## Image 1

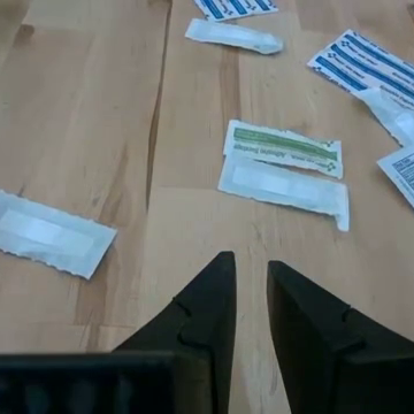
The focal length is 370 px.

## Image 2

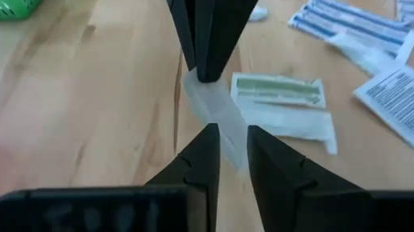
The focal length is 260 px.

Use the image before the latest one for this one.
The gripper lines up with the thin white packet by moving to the left.
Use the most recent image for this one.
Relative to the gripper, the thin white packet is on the right.
